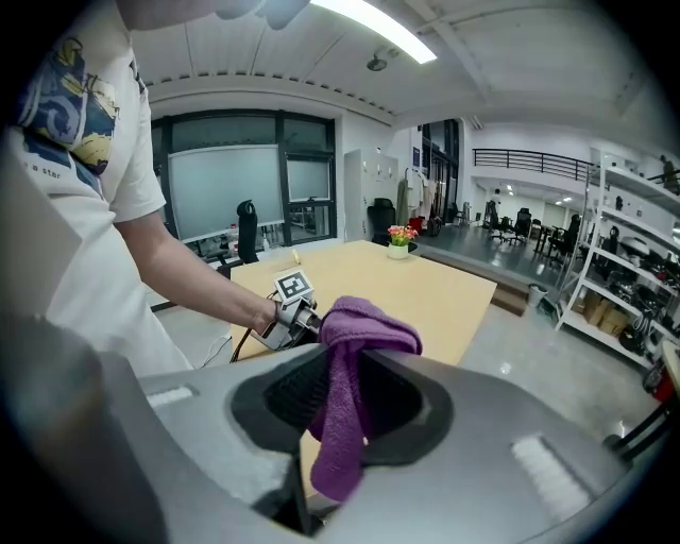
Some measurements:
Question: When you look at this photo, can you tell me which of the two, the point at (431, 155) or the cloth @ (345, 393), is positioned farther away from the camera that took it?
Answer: The point at (431, 155)

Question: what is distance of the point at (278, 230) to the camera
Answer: 244 cm

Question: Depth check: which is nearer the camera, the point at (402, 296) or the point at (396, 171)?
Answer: The point at (402, 296)

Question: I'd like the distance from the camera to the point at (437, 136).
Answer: 365 cm

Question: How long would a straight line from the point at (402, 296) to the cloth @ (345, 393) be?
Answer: 52 cm

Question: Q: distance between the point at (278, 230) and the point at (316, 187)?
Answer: 95 cm

